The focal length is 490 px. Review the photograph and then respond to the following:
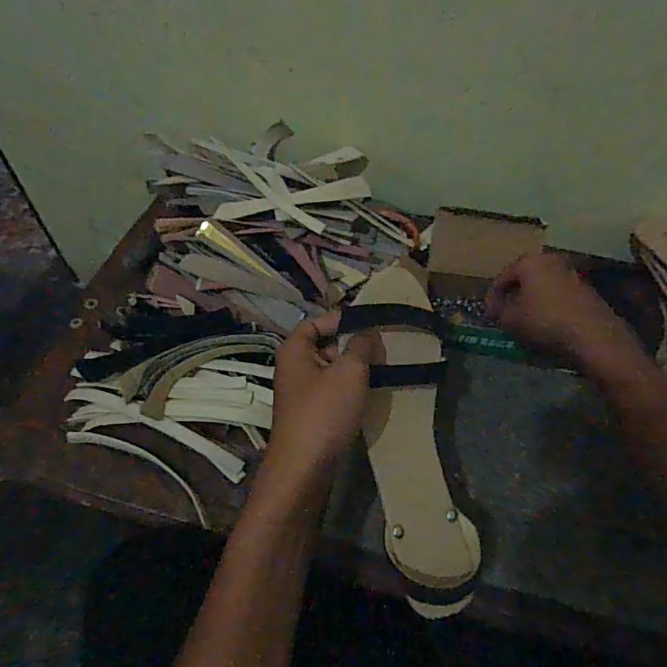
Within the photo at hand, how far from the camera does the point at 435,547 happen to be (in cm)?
33.7

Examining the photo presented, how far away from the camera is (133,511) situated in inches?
16.42

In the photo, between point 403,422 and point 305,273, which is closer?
point 403,422

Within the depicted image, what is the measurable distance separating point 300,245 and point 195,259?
0.117 metres

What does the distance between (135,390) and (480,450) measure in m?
0.320

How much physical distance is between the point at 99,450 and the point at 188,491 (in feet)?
0.323

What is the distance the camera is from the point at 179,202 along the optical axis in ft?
1.925

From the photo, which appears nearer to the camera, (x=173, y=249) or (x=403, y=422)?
(x=403, y=422)

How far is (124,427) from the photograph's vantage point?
1.490ft

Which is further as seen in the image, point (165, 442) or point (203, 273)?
point (203, 273)

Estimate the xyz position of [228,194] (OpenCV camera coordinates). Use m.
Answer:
(-0.125, -0.166, 0.582)

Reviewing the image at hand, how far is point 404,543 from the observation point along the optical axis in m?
0.332

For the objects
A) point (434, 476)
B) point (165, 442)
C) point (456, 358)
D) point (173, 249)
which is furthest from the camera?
point (173, 249)

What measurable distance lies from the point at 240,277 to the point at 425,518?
1.015 feet

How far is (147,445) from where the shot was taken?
0.450 meters

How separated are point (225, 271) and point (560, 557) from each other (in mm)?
409

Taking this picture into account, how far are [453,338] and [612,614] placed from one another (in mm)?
262

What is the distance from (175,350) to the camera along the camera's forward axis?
0.463m

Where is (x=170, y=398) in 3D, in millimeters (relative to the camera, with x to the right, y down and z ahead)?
(-152, 61, 456)

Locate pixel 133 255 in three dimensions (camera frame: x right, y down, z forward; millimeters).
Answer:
(-240, -93, 588)

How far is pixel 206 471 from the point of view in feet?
1.430

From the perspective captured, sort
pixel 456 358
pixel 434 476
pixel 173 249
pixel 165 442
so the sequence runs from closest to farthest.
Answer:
pixel 434 476
pixel 165 442
pixel 456 358
pixel 173 249

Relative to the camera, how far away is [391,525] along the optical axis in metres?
0.334
